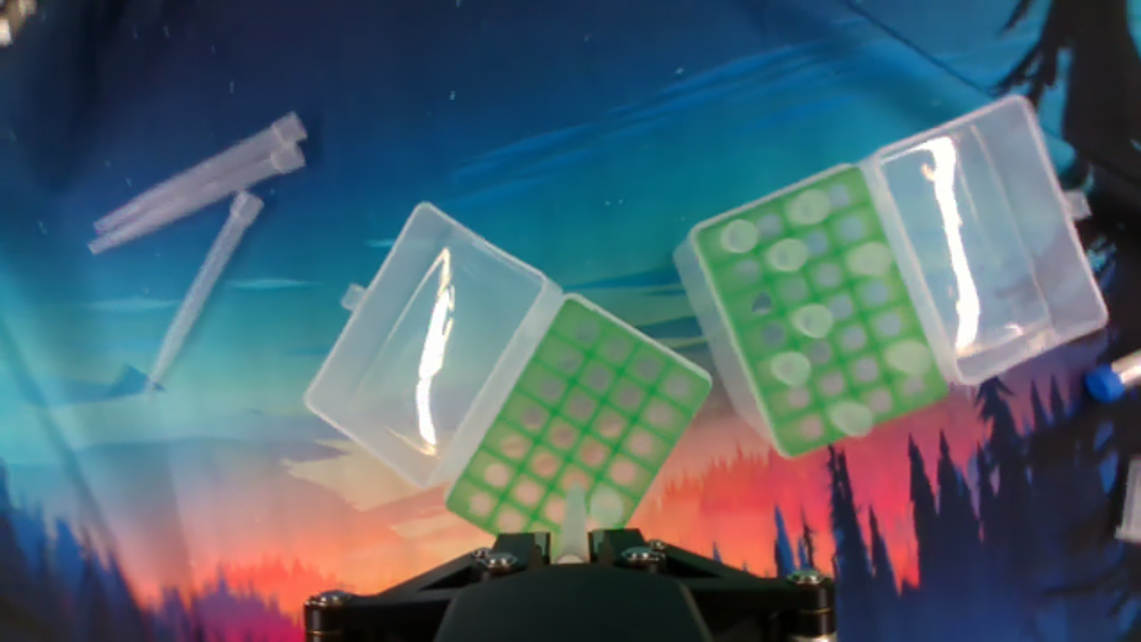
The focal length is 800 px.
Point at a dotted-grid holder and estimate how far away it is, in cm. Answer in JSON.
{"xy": [608, 395], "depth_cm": 39.6}
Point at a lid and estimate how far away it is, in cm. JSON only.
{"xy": [457, 305], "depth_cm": 52.8}
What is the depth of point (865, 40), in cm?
51.7
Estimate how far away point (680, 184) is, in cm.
52.4
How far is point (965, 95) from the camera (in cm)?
51.7
